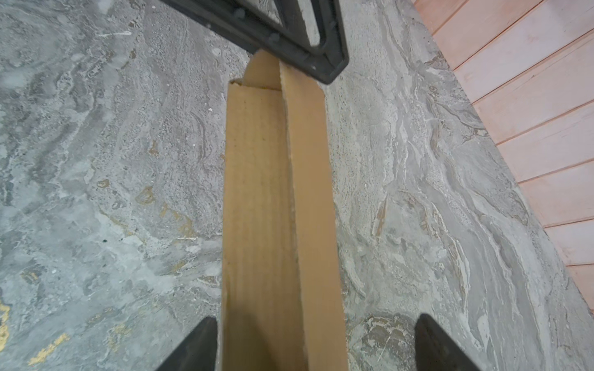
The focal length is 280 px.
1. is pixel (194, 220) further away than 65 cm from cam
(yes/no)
No
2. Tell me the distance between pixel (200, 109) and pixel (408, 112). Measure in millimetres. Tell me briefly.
Measured point to point, pixel (200, 109) and pixel (408, 112) are 284 mm apart.
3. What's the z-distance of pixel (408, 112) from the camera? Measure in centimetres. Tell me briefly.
Seen from the camera, pixel (408, 112) lies at a depth of 39.4 cm.
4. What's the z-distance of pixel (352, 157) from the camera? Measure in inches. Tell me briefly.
Seen from the camera, pixel (352, 157) lies at a depth of 13.4 in.
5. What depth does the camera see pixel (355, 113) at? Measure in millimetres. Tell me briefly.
Looking through the camera, pixel (355, 113) is about 359 mm away.
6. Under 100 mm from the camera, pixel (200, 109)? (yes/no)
No
